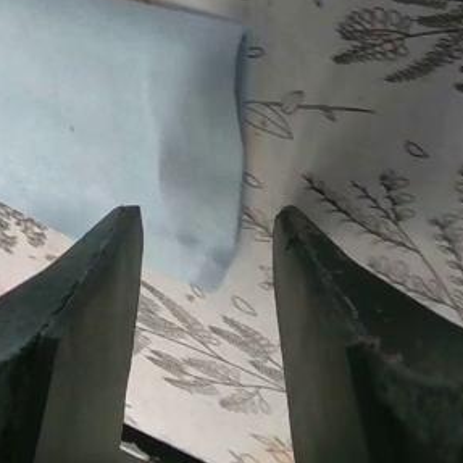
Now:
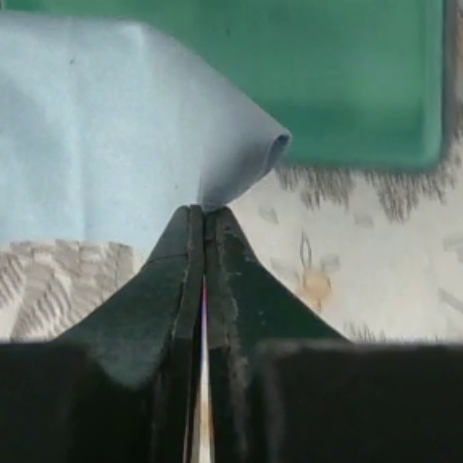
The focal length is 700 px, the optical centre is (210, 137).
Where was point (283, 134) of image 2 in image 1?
moved
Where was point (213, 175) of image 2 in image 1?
moved
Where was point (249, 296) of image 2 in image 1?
on the gripper
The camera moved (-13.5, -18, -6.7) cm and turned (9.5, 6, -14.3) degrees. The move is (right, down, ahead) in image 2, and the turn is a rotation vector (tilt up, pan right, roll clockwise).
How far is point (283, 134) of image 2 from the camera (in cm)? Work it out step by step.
In image 1: it moved, so can't triangulate
Depth ≈ 14.3 cm
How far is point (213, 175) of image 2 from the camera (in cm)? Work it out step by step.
In image 1: it moved, so can't triangulate
Depth ≈ 15.1 cm
